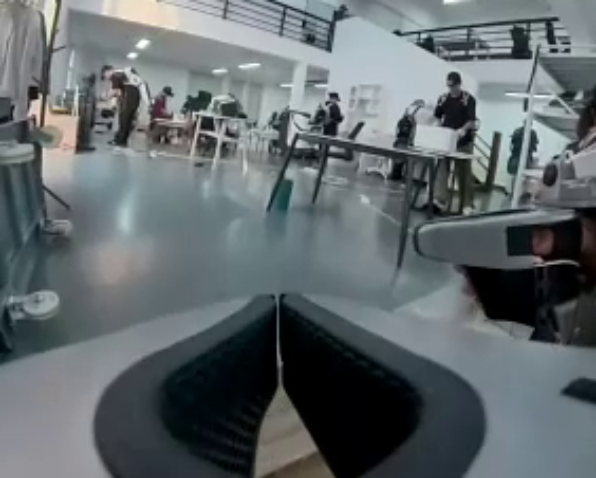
Say how far the point at <125, 15> is from the point at <299, 252>. I need it in metres. Reply in plain English. -> Around 5.51 m.
Looking at this photo, is the point at <334, 43> or the point at <125, 15> farther from where the picture was taken? Reply in plain English. -> Looks like the point at <334, 43>.
How far is the point at <299, 252> from where the picture was taken, in metres? Reply in plain English. -> It's 2.15 m away.
Depth to the point at <296, 273>, please. I need it in metres. Reply in plain English. -> About 1.87 m.
So how far away from us is the point at <117, 201> in this picture, in metres? Reply in plain English. -> Roughly 2.31 m from the viewpoint.
If you measured straight from the point at <117, 201> to the point at <531, 113> with a ruler, what would you get, in metres? Reply in plain English. -> Approximately 3.15 m.
